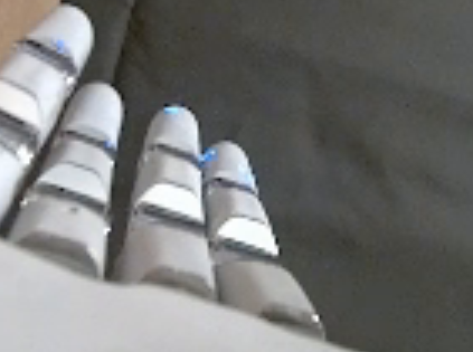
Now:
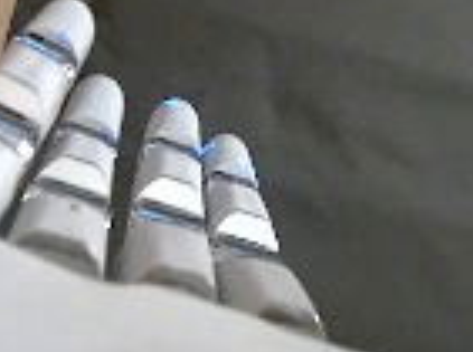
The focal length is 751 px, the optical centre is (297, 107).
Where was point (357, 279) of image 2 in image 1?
[400, 316]
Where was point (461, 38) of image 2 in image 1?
out of view
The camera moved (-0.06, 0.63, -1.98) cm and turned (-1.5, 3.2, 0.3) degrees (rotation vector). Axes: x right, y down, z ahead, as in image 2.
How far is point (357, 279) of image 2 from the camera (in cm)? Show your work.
In image 1: (400, 316)
Lens distortion: small, but non-square pixels can throw off triangulation
Depth by eye ≈ 57.1 cm
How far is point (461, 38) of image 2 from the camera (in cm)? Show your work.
In image 1: out of view, so can't triangulate
Depth by eye ≈ 59.2 cm
